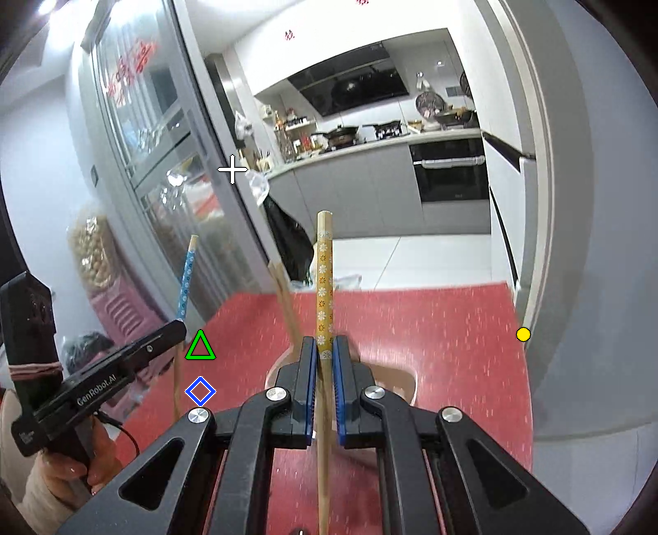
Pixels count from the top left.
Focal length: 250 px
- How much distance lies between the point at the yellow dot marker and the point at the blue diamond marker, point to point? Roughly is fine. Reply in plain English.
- Around 0.66 m, point to point.
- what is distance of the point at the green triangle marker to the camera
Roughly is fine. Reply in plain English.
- About 0.60 m from the camera.
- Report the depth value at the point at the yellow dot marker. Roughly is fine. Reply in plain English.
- I'd estimate 0.36 m.
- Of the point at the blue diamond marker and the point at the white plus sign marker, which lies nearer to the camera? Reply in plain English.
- The point at the blue diamond marker is nearer.
